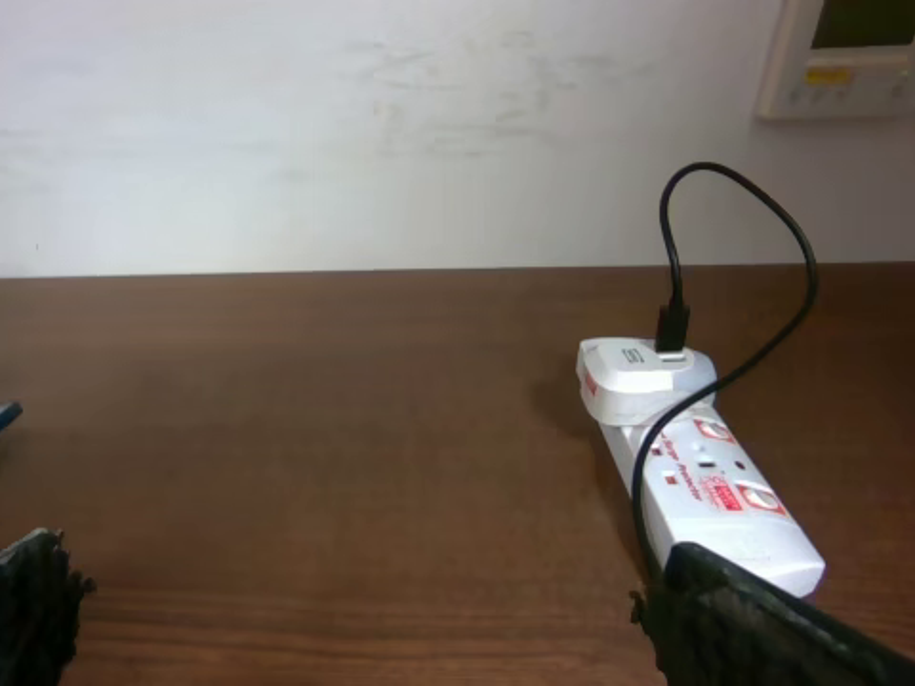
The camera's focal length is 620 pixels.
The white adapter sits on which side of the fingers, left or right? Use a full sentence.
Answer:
Aligning the TCP with the white adapter requires a shift to the right.
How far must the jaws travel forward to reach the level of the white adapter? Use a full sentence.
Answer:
For the fingertips to be even with the white adapter, the arm must advance 16.5 centimetres.
